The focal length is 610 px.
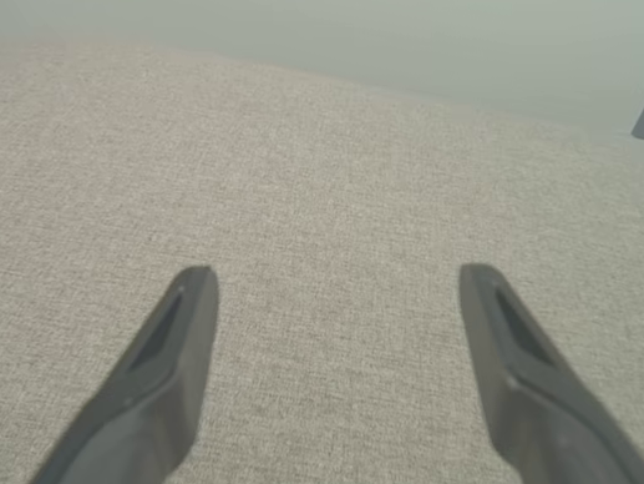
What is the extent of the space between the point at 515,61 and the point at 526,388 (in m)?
0.692

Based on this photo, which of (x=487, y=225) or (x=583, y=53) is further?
(x=583, y=53)

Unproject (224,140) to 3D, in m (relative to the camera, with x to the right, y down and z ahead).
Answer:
(-0.057, -0.060, 0.368)

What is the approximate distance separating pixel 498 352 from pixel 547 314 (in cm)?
21.1

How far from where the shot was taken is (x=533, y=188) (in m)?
0.363

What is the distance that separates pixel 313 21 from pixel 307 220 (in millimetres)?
455

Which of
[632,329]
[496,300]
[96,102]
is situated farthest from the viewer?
[96,102]

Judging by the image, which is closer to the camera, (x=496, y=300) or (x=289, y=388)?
(x=496, y=300)

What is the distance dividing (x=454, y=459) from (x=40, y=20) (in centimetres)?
72.6

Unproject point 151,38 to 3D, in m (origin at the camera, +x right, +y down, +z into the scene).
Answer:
(-0.204, -0.243, 0.734)

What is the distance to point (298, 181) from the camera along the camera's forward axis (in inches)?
13.38

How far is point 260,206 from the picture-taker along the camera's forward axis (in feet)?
1.042

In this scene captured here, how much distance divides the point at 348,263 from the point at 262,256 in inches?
1.58

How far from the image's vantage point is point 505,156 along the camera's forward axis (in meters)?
0.394

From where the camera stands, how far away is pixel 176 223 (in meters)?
0.302

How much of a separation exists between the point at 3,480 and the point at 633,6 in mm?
706

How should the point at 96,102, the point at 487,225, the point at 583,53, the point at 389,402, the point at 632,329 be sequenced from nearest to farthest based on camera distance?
the point at 389,402, the point at 632,329, the point at 487,225, the point at 96,102, the point at 583,53

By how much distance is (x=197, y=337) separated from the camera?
0.092 m

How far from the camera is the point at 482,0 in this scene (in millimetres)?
659

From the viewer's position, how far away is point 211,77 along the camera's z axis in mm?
444

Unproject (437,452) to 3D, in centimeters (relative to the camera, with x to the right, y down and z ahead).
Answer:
(4.2, 7.5, 22.4)

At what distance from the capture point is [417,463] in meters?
0.221
